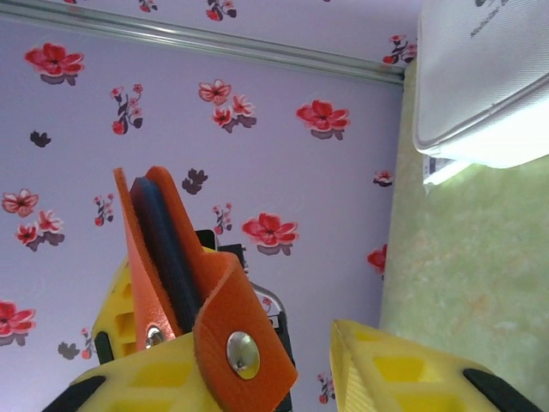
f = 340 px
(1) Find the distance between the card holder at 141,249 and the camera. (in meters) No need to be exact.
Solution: about 0.11 m
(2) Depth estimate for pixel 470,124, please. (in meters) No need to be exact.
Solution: about 0.29 m
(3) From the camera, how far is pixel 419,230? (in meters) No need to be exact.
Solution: about 0.53 m
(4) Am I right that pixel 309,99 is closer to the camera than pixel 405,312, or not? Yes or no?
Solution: no
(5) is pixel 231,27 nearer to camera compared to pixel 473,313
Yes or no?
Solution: no
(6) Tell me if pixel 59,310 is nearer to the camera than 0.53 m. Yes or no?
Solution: no
